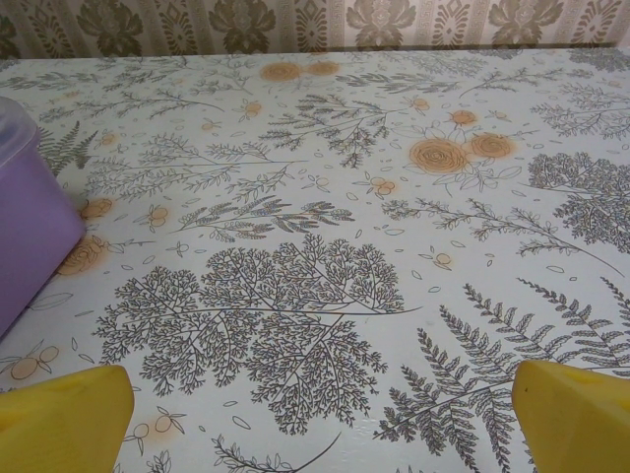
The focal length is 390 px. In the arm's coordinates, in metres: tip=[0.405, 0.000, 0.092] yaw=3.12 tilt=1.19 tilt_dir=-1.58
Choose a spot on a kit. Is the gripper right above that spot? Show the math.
Kit: at (30, 212)
Spot straight below the gripper: (329, 462)
Offset right in the picture ≈ -0.144 m
Offset up in the picture ≈ 0.101 m
Picture right, in the arm's axes = (cos(yaw), sin(yaw)) = (cos(3.12), sin(3.12)) = (-1.000, 0.022)
Picture up, in the arm's axes = (-sin(yaw), cos(yaw)) = (-0.022, -1.000)
Move = offset right · picture right + offset up · picture up = -0.144 · (-1.000, 0.022) + 0.101 · (-0.022, -1.000) = (0.142, -0.104) m
New position = tip + move = (0.405, 0.000) + (0.142, -0.104) = (0.547, -0.104) m
Length of the move = √(0.142² + (-0.104)²) = 0.176 m
Lined up (within 0.02 m)? 0.176 ≥ 0.02, so no
